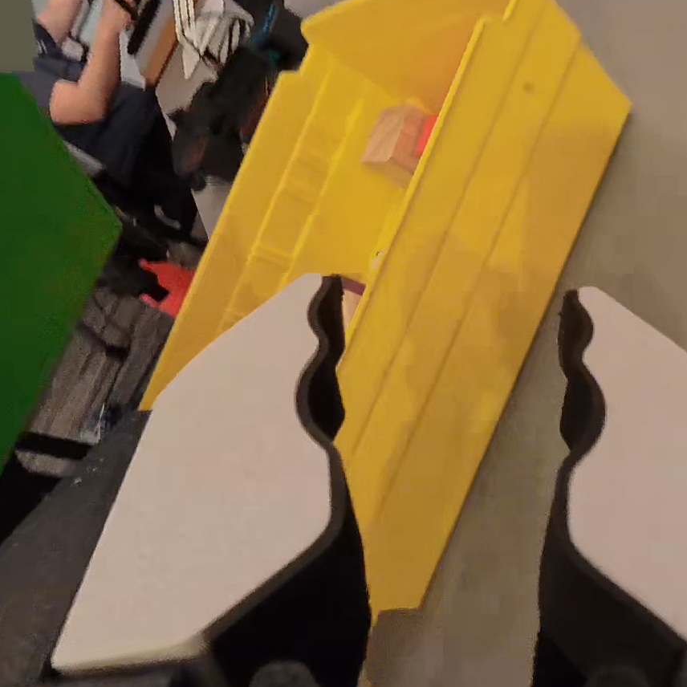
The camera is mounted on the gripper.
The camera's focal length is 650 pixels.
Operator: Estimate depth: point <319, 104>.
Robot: Estimated at 42.6 centimetres.
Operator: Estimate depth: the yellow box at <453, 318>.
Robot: Estimated at 26.9 centimetres.
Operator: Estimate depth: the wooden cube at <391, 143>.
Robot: Estimated at 40.4 centimetres.
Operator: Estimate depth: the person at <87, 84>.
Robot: Estimated at 200.9 centimetres.
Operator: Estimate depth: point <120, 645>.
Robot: Estimated at 6.7 centimetres.
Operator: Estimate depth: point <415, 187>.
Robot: Estimated at 24.0 centimetres.
